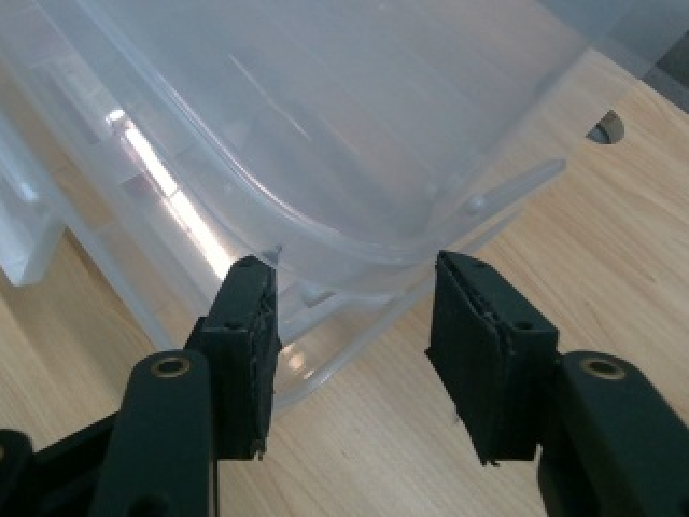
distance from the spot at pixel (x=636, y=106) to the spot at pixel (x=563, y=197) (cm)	14.4
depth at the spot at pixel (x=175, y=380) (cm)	6.6
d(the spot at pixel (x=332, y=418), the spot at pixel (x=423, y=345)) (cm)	7.2
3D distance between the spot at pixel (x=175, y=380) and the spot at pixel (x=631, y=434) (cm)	6.0
